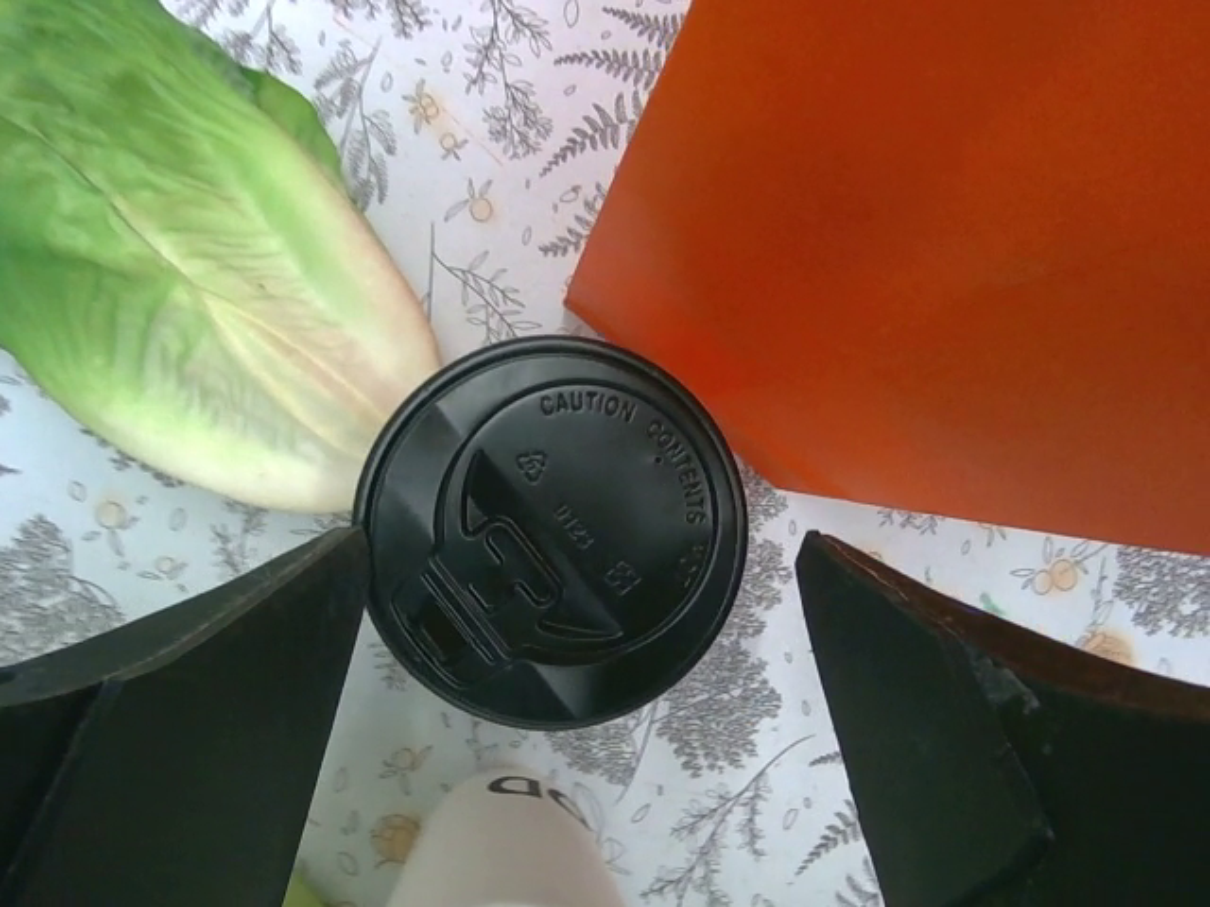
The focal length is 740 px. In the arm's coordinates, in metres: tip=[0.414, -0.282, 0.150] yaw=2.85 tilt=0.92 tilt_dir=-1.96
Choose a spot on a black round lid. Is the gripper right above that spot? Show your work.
Black round lid: at (553, 514)
Spot straight below the gripper: (583, 549)
Error right in the image ≈ -0.006 m
Error up in the image ≈ 0.007 m
Image right, in the arm's axes = (cos(yaw), sin(yaw)) = (cos(2.85), sin(2.85)) = (-0.958, 0.287)
Image up, in the arm's axes = (-sin(yaw), cos(yaw)) = (-0.287, -0.958)
Move = error right × image right + error up × image up = -0.006 × (-0.958, 0.287) + 0.007 × (-0.287, -0.958) = (0.004, -0.008) m
Target = tip + move = (0.414, -0.282) + (0.004, -0.008) = (0.418, -0.290) m
Length of the move = √(0.004² + (-0.008)²) = 0.009 m
Lined up (within 0.02 m)? 0.009 < 0.02, so yes
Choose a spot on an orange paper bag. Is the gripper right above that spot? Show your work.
Orange paper bag: at (904, 231)
Spot straight below the gripper: (583, 549)
Error right in the image ≈ 0.037 m
Error up in the image ≈ 0.047 m
Image right, in the arm's axes = (cos(yaw), sin(yaw)) = (cos(2.85), sin(2.85)) = (-0.958, 0.287)
Image up, in the arm's axes = (-sin(yaw), cos(yaw)) = (-0.287, -0.958)
Move = error right × image right + error up × image up = 0.037 × (-0.958, 0.287) + 0.047 × (-0.287, -0.958) = (-0.049, -0.034) m
Target = tip + move = (0.414, -0.282) + (-0.049, -0.034) = (0.365, -0.316) m
Length of the move = √((-0.049)² + (-0.034)²) = 0.060 m
Lined up (within 0.02 m)? 0.060 ≥ 0.02, so no
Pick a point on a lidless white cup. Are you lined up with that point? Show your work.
Lidless white cup: at (505, 841)
Spot straight below the gripper: (583, 549)
Error right in the image ≈ -0.015 m
Error up in the image ≈ -0.085 m
Image right, in the arm's axes = (cos(yaw), sin(yaw)) = (cos(2.85), sin(2.85)) = (-0.958, 0.287)
Image up, in the arm's axes = (-sin(yaw), cos(yaw)) = (-0.287, -0.958)
Move = error right × image right + error up × image up = -0.015 × (-0.958, 0.287) + (-0.085) × (-0.287, -0.958) = (0.039, 0.077) m
Target = tip + move = (0.414, -0.282) + (0.039, 0.077) = (0.453, -0.205) m
Length of the move = √(0.039² + 0.077²) = 0.086 m
Lined up (within 0.02 m)? 0.086 ≥ 0.02, so no
